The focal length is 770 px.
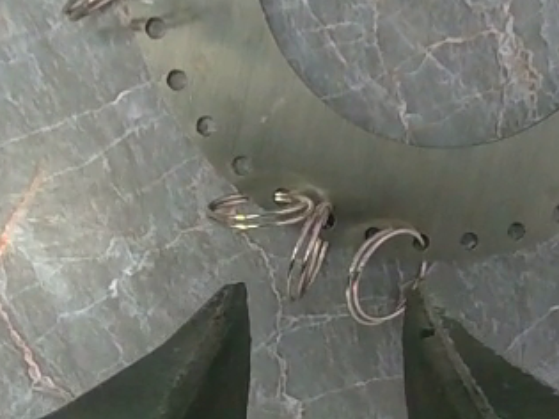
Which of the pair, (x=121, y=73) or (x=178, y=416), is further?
(x=121, y=73)

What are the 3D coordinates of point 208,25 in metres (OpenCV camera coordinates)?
(-0.014, -0.038, 0.161)

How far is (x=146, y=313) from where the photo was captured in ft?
0.577

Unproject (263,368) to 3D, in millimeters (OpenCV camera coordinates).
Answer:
(-3, 37, 182)

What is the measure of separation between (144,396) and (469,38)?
0.115m

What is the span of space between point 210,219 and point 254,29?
0.140 feet

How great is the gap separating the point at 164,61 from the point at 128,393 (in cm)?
8.7

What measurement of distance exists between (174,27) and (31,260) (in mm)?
59

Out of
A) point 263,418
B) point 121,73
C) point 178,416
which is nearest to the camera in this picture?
point 178,416

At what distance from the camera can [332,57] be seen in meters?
0.168

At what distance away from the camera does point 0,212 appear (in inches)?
6.60

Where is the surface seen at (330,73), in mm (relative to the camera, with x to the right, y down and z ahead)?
(12, -30, 169)

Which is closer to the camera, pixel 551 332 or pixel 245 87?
pixel 245 87

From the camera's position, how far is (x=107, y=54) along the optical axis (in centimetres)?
16.3

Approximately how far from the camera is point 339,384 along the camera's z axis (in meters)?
0.185

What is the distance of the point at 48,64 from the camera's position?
0.162m

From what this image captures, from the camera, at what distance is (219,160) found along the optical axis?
16.9 centimetres

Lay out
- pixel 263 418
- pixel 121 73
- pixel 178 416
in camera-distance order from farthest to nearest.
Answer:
pixel 263 418 → pixel 121 73 → pixel 178 416

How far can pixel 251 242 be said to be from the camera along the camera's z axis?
0.573 feet

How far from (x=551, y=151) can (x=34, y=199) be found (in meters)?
0.115

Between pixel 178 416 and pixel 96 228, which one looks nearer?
pixel 178 416

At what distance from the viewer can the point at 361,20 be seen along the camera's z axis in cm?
16.7

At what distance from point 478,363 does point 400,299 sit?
0.263 ft
